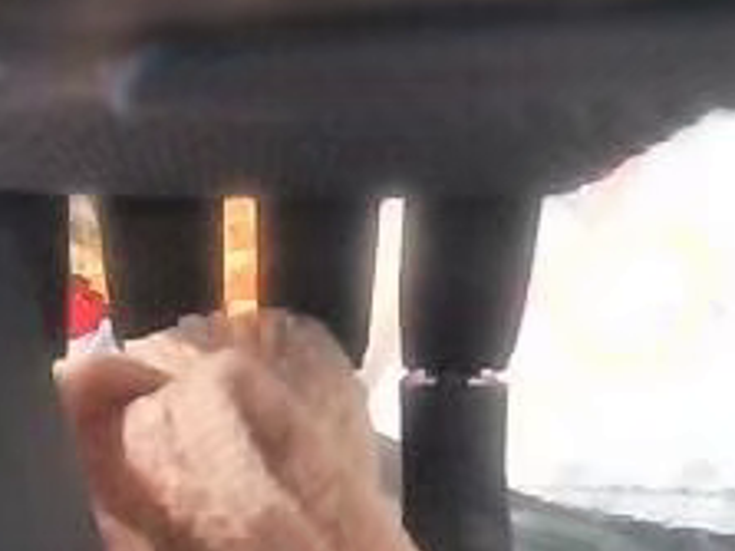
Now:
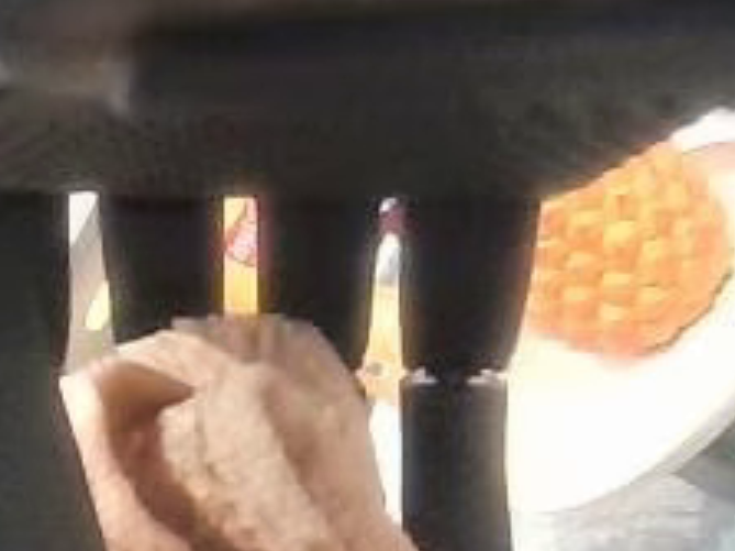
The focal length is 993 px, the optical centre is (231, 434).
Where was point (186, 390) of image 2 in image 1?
moved
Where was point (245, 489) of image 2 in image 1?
moved
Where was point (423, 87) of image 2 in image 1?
on the gripper
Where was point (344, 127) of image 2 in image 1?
on the gripper
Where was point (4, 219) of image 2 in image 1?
on the gripper
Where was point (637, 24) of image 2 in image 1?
on the gripper
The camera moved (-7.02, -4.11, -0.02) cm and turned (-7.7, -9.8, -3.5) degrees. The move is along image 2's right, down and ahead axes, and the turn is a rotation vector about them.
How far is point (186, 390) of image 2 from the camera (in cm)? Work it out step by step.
Match in image 1: it moved, so can't triangulate
Depth by eye: about 9.5 cm
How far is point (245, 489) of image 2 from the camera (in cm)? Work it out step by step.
Match in image 1: it moved, so can't triangulate
Depth by eye: about 8.9 cm
